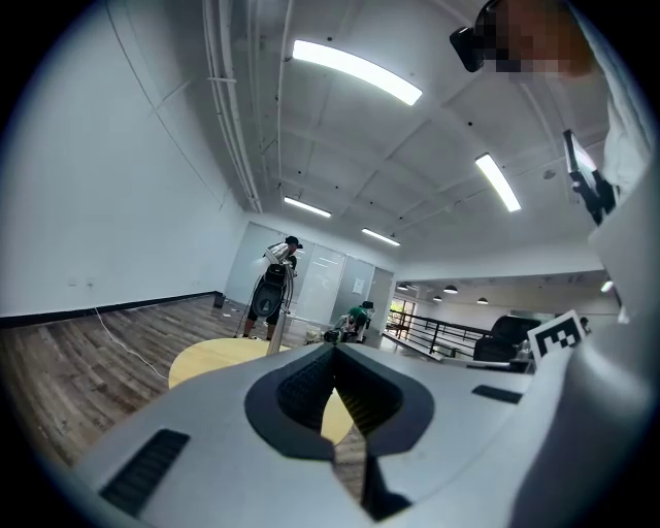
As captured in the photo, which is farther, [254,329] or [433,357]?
[433,357]

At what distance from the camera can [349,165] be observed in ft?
10.519

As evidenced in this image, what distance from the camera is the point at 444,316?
5.707m

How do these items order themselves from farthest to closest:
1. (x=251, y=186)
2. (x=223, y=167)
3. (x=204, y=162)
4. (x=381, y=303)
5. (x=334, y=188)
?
(x=381, y=303)
(x=334, y=188)
(x=251, y=186)
(x=223, y=167)
(x=204, y=162)

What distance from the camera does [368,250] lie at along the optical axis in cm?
534.8

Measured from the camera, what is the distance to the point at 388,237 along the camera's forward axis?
414.3cm

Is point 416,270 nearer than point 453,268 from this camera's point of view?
No

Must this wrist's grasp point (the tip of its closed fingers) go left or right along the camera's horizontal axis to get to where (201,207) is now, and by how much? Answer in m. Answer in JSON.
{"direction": "left", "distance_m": 2.472}

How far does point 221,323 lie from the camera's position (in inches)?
86.97

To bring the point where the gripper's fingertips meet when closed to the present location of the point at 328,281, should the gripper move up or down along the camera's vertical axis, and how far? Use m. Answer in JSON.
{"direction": "down", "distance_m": 0.441}

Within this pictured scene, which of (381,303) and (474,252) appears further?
(381,303)

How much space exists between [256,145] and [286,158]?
2.596ft

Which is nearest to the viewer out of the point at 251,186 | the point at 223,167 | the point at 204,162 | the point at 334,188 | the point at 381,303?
the point at 204,162

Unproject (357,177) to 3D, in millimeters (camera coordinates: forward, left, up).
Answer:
(3506, -607, 2157)

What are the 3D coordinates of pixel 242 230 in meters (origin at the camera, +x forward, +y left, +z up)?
(4.322, 2.748, 1.072)

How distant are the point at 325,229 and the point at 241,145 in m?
3.415

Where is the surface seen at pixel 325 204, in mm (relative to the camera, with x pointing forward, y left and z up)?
(4756, 231, 1938)

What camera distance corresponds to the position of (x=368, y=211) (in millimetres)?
4338

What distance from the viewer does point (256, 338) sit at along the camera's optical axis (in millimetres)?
2107

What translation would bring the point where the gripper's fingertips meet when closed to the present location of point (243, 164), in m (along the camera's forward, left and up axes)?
(2.289, 1.681, 1.962)

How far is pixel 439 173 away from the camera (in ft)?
8.441

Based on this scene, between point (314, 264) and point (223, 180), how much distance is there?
3288 mm

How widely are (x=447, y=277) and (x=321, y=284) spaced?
362.3 cm

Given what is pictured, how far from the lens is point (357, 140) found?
2.516m

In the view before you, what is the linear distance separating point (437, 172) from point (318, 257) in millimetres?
3864

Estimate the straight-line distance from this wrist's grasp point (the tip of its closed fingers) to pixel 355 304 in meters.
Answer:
5.109

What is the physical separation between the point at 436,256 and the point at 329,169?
382.0cm
